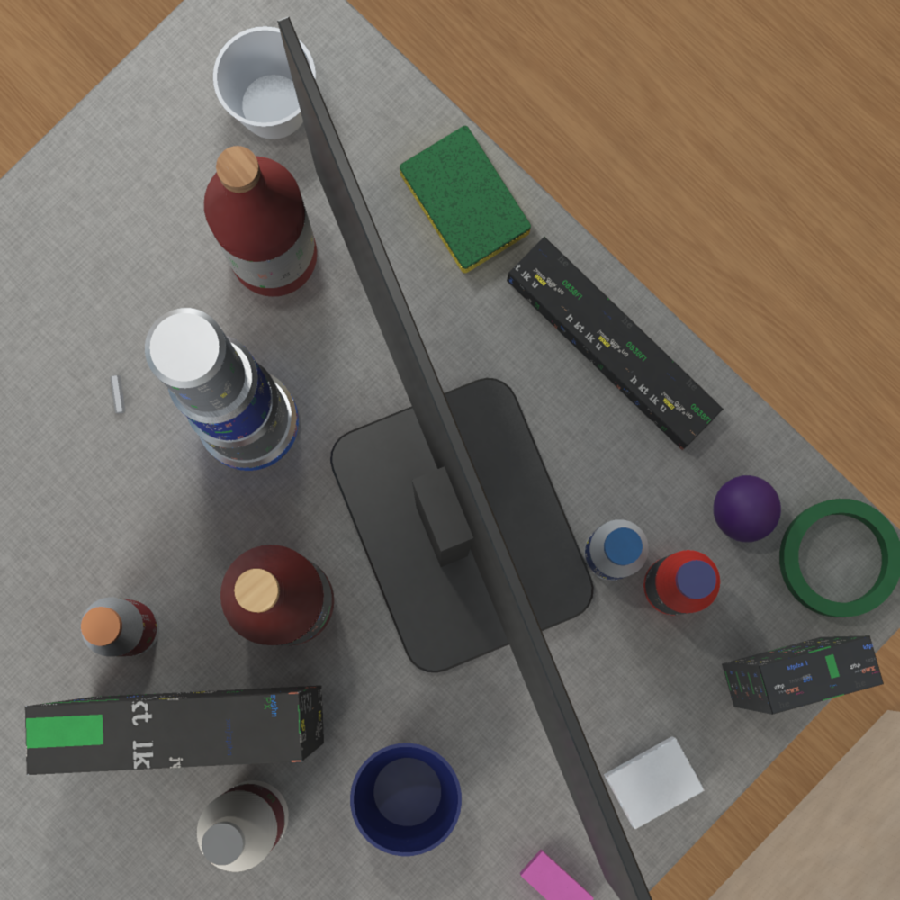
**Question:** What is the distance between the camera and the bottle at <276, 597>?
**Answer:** about 1.33 meters

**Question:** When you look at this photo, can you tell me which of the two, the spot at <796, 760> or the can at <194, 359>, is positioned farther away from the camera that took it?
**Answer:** the spot at <796, 760>

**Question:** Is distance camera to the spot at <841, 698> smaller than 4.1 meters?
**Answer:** yes

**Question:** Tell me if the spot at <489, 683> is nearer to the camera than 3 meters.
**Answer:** yes

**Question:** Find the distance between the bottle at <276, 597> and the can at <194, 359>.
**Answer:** about 0.19 meters

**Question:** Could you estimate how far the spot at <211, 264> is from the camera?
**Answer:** about 1.65 meters

